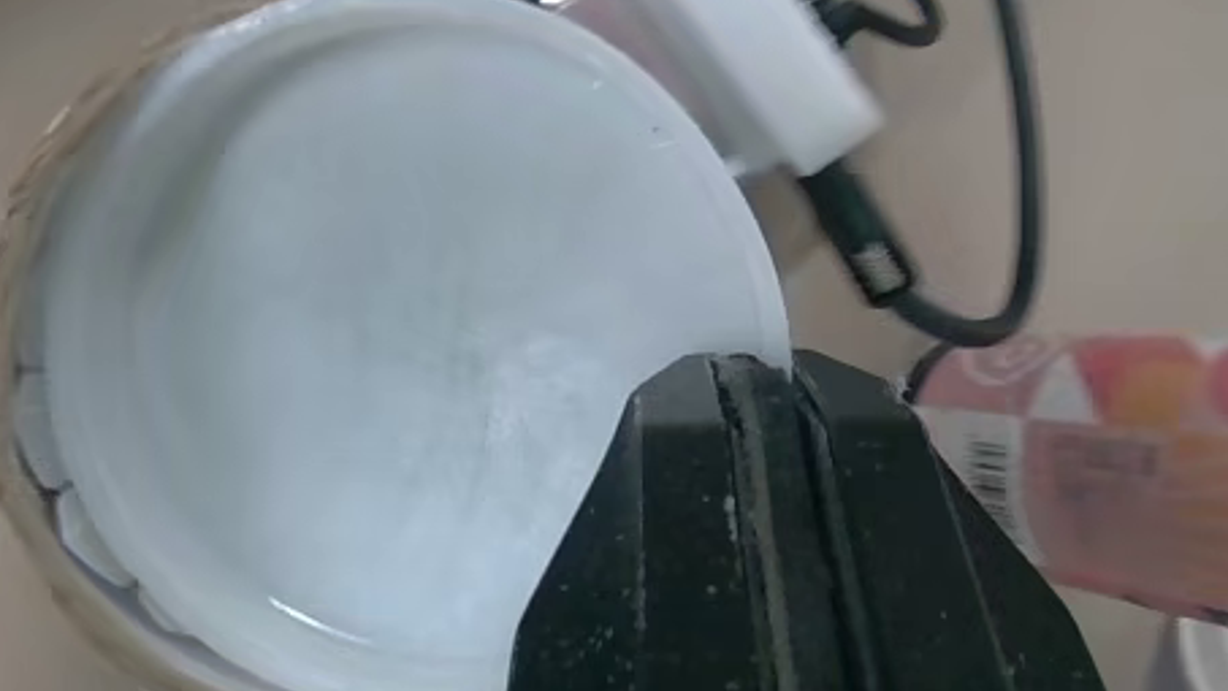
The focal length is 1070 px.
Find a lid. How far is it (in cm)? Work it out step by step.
Pixel: (378, 258)
Endpoints: (158, 600), (609, 48)
Span in the image = √((609 - 158)² + (600 - 48)²) = 713 px
Real span ≈ 6.6 cm
Distance from the camera = focal length · real span / span in the image = 1070 · 6.6 / 713 = 9.9 cm
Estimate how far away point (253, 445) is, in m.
0.104
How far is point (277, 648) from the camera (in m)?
0.101
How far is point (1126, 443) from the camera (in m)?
0.232
